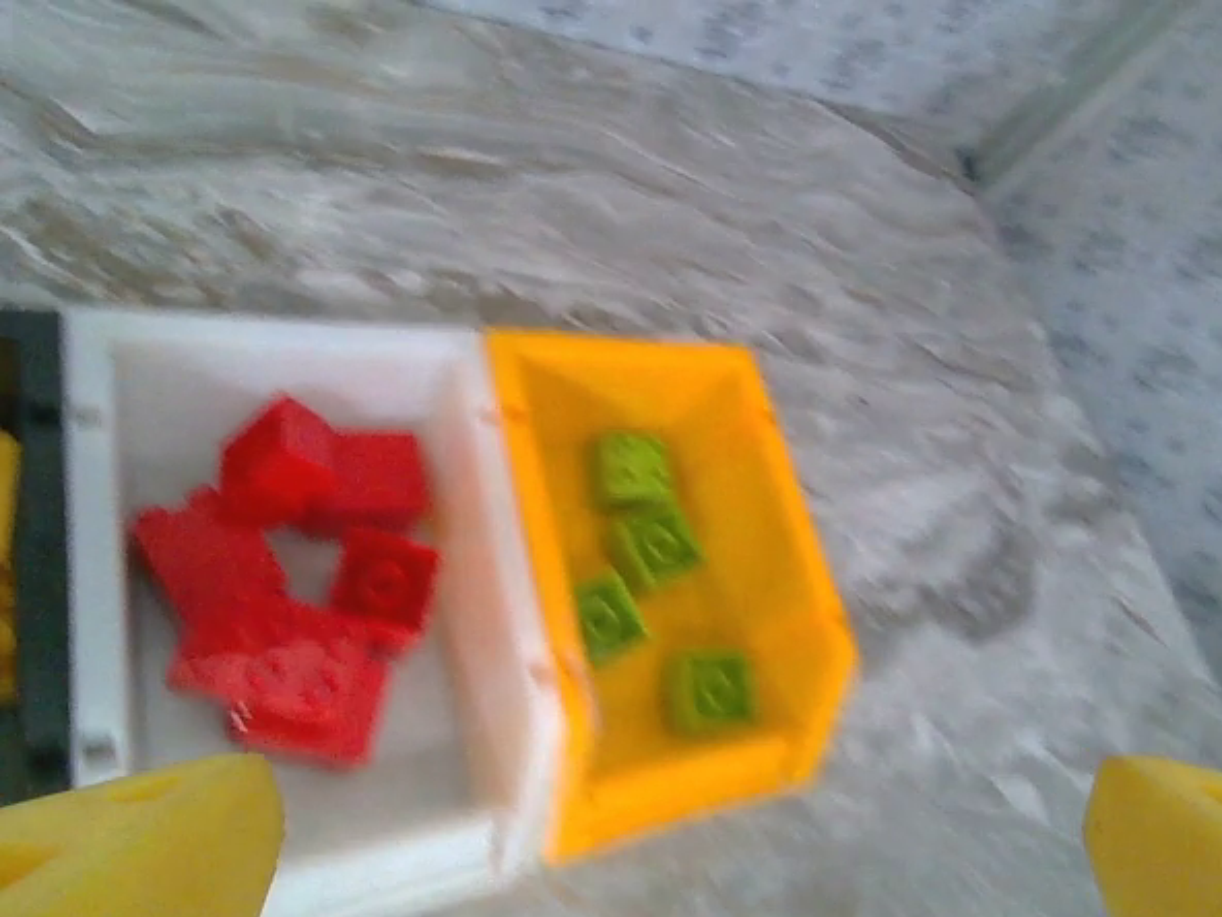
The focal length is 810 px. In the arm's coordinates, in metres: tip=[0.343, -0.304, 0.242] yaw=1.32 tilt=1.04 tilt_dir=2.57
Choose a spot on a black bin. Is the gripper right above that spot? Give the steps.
Black bin: at (31, 756)
Spot straight below the gripper: (379, 890)
Gap right in the picture ~ -0.088 m
Gap up in the picture ~ 0.022 m
Picture right, in the arm's axes = (cos(yaw), sin(yaw)) = (cos(1.32), sin(1.32)) = (0.248, 0.969)
Picture up, in the arm's axes = (-sin(yaw), cos(yaw)) = (-0.969, 0.248)
Move = gap right * picture right + gap up * picture up = -0.088 * (0.248, 0.969) + 0.022 * (-0.969, 0.248) = (-0.043, -0.080) m
New position = tip + move = (0.343, -0.304) + (-0.043, -0.080) = (0.300, -0.384) m
Length of the move = sqrt((-0.043)**2 + (-0.080)**2) = 0.091 m
Lined up (within 0.02 m)? 0.091 >= 0.02, so no
